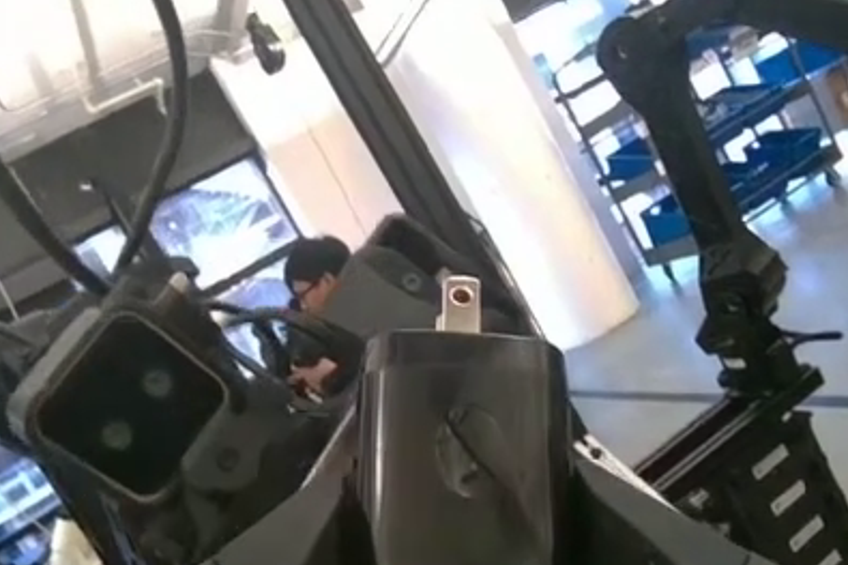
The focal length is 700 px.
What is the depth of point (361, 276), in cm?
19.4
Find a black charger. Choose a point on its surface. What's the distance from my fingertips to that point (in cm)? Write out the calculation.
Where the fingertips would meet: pixel (461, 493), depth ≈ 11.0 cm
Black charger: pixel (466, 462), depth ≈ 9.1 cm
Ahead = object depth - fingertip depth = 9.1 - 11.0 = -1.9 cm
Right of the fingertips ≈ -0.1 cm
Down from the fingertips ≈ -0.7 cm
Total distance = sqrt(ahead^2 + right^2 + down^2) = sqrt((-1.9)^2 + (-0.1)^2 + (-0.7)^2) = 2.0 cm
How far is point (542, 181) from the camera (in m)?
4.232
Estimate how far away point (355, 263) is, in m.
0.196
